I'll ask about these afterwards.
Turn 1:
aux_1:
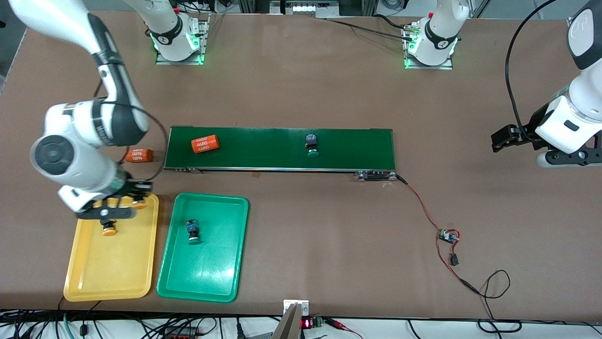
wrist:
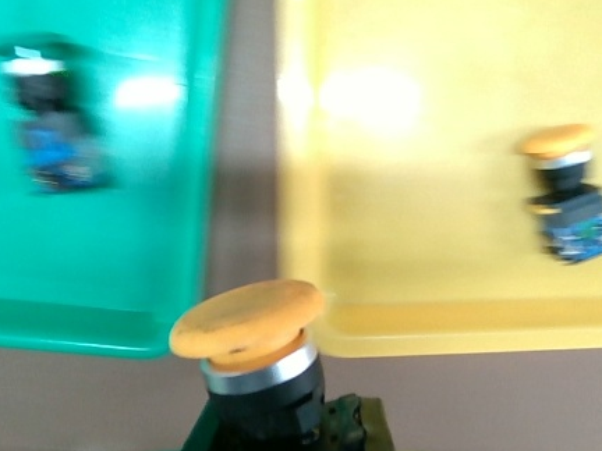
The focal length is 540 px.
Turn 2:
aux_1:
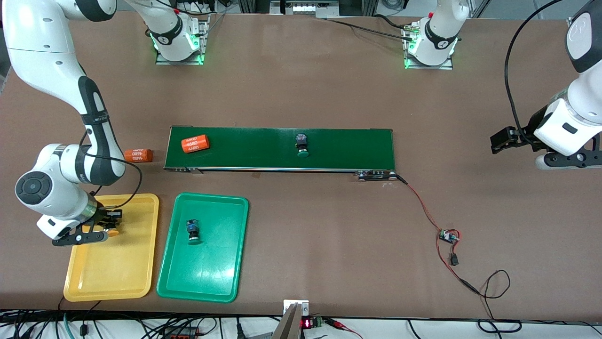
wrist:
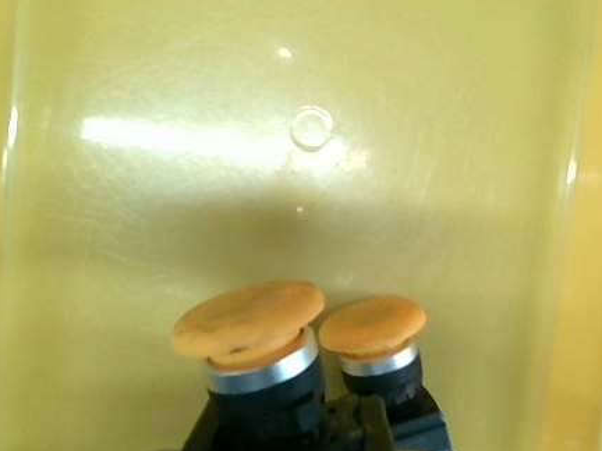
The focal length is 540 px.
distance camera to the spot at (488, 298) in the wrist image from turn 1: 34.3 centimetres
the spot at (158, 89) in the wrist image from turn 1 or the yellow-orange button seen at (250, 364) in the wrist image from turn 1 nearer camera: The yellow-orange button seen at (250, 364) in the wrist image from turn 1
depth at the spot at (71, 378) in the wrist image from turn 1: 33.8 centimetres
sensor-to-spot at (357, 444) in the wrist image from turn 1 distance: 13.4 centimetres
